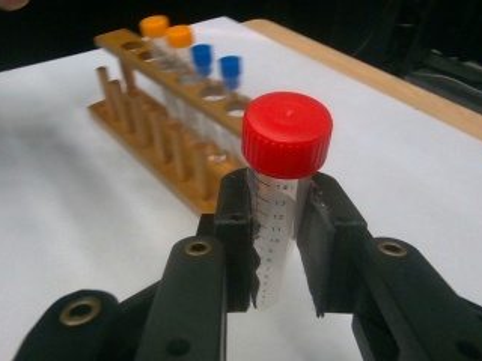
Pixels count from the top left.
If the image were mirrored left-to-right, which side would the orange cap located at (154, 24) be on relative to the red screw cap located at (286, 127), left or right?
right
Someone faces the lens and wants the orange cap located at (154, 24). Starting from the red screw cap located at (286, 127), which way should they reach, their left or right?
right
